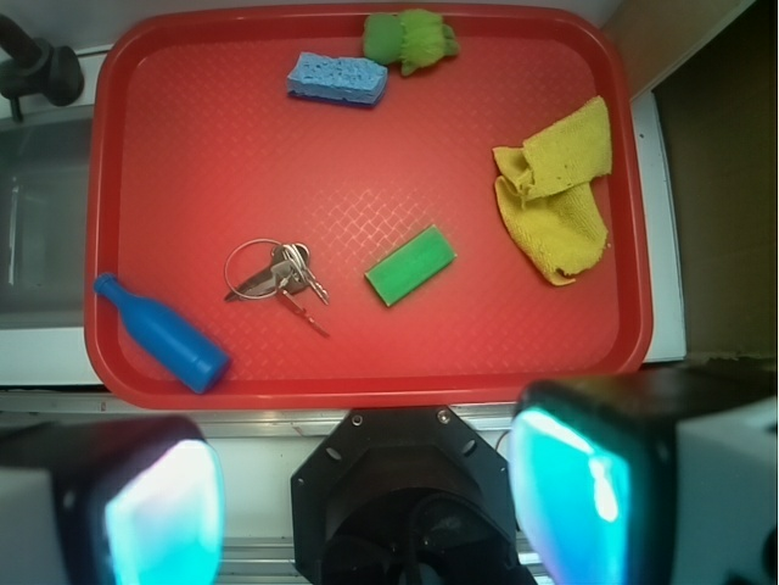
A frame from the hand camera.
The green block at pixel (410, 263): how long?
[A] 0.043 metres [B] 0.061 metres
[B] 0.061 metres
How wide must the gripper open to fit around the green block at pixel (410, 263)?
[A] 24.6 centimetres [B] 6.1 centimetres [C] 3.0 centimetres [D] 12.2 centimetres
[C] 3.0 centimetres
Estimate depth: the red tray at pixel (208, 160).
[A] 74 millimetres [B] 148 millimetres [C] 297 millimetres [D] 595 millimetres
[C] 297 millimetres
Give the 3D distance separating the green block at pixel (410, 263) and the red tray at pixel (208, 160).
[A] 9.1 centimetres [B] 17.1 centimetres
[B] 17.1 centimetres
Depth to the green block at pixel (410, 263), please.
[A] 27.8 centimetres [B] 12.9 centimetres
[A] 27.8 centimetres
